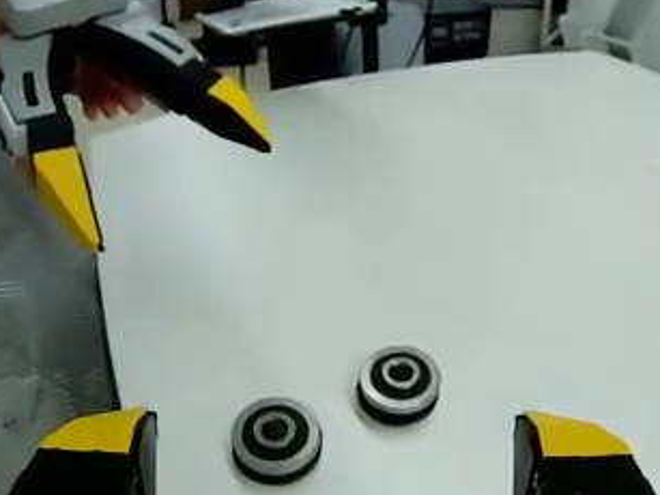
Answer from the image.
Of pixel (519, 403) and pixel (379, 306), which is a longer way from the camera? Answer in a sentence.
It's pixel (379, 306).

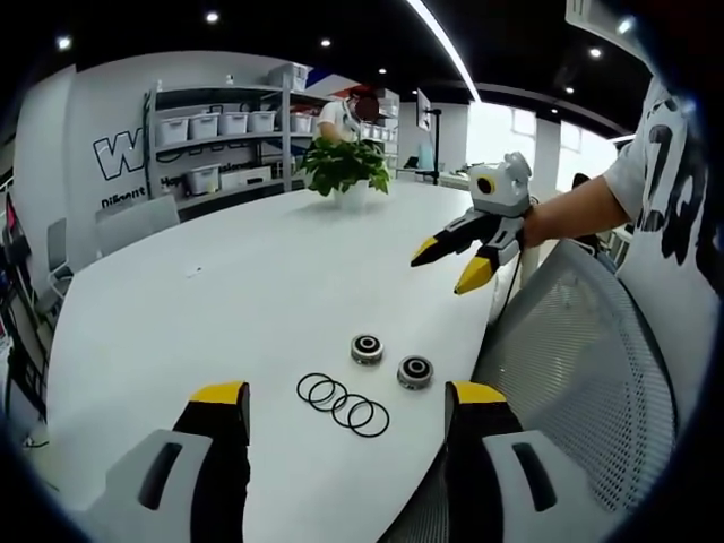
Of pixel (511, 140) and pixel (247, 105), which is a longer way from the camera? Answer in a sentence.
It's pixel (511, 140).

